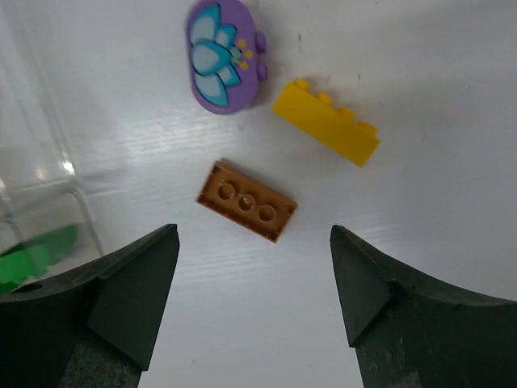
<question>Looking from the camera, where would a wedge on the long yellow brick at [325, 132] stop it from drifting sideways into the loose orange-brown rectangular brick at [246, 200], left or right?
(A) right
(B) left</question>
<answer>B</answer>
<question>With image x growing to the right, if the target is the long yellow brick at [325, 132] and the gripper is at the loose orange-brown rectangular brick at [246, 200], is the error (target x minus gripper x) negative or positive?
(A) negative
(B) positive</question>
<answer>B</answer>
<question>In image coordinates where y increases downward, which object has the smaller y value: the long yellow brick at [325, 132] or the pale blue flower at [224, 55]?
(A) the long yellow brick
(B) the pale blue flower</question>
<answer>B</answer>
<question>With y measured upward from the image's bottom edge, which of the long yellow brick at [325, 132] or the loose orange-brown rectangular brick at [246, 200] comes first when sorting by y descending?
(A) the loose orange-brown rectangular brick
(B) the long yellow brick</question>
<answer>B</answer>
